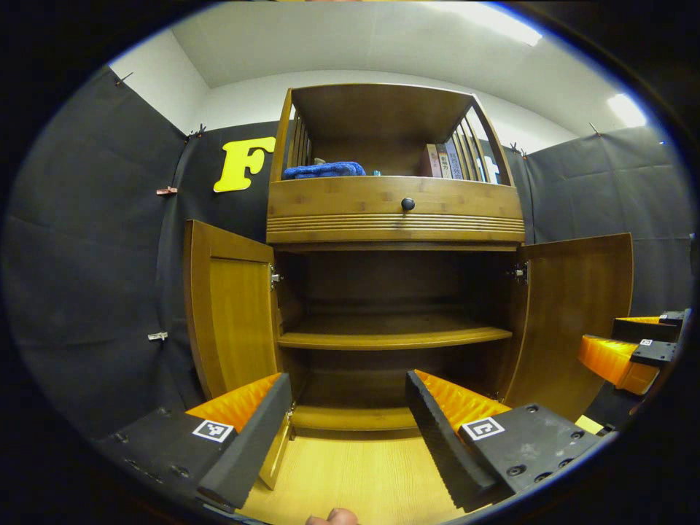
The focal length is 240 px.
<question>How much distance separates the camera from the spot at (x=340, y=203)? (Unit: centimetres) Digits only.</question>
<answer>45.3</answer>
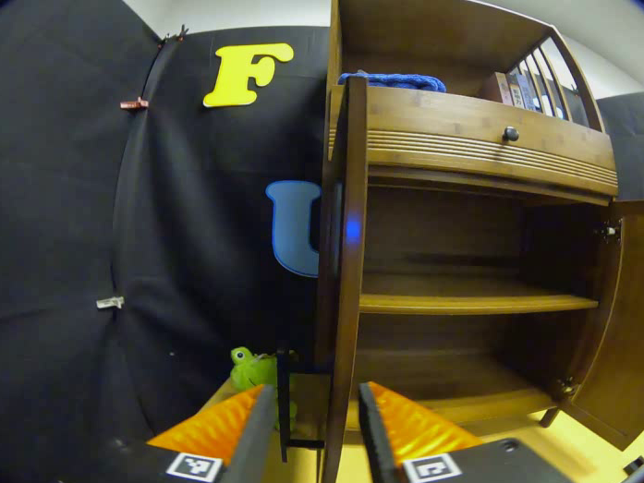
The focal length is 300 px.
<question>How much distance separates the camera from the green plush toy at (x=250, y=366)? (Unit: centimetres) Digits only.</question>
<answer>54.7</answer>
